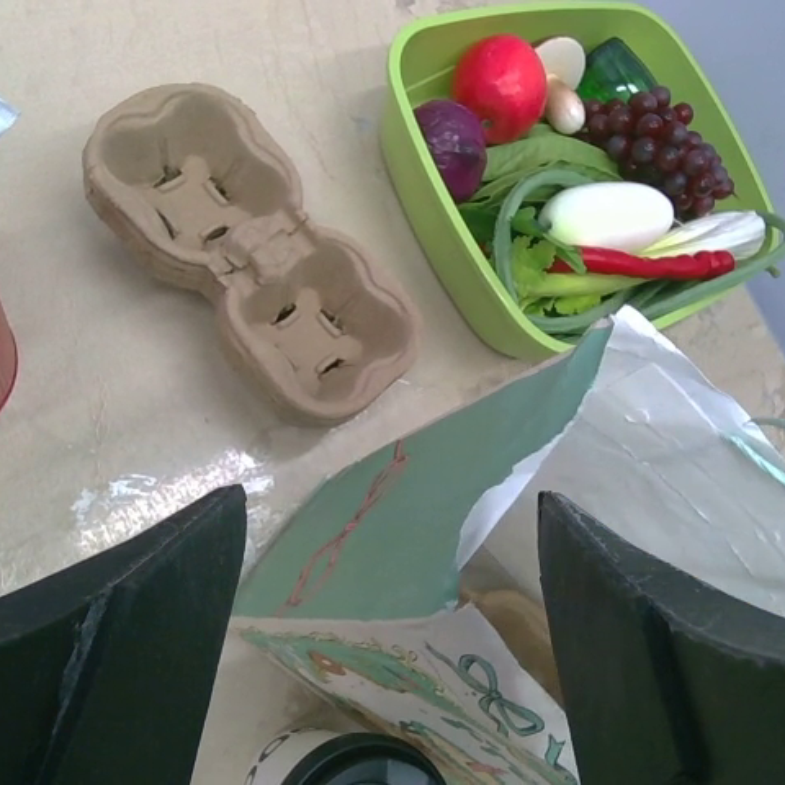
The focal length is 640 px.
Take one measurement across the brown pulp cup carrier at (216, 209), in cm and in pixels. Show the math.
True size ≈ 21.3 cm
Endpoints: (121, 104), (381, 391)
Size in the image = √((381 - 121)² + (391 - 104)²) = 387 px
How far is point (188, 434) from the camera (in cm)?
38.7
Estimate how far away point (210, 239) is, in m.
0.393
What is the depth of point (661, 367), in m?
0.211
